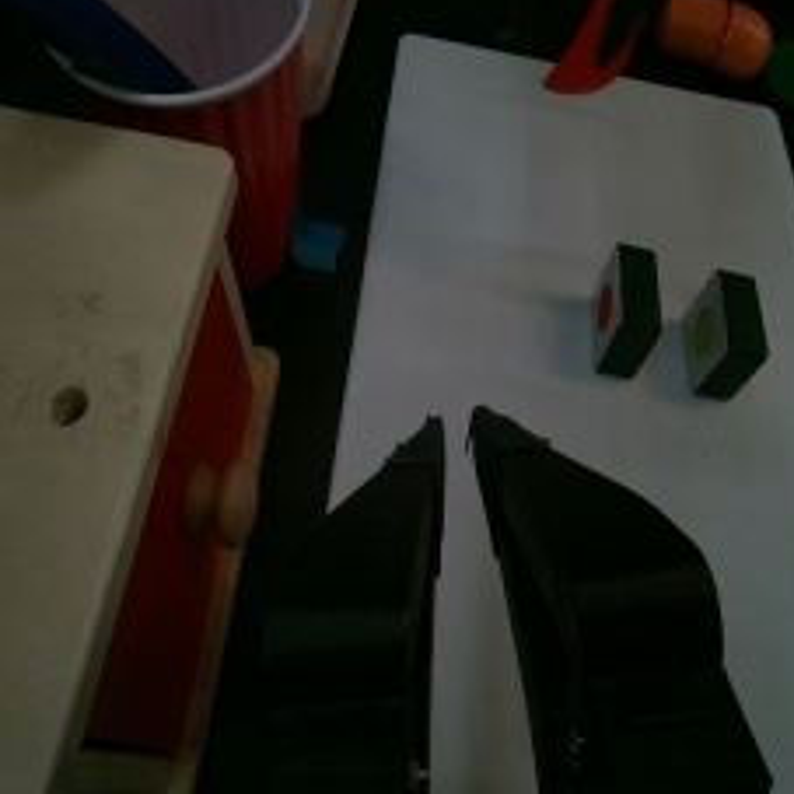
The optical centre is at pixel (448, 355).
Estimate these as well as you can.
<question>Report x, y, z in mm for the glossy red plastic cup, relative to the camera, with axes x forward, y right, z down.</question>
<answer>(254, -119, -113)</answer>
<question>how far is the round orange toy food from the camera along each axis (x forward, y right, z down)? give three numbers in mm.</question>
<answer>(354, 179, -162)</answer>
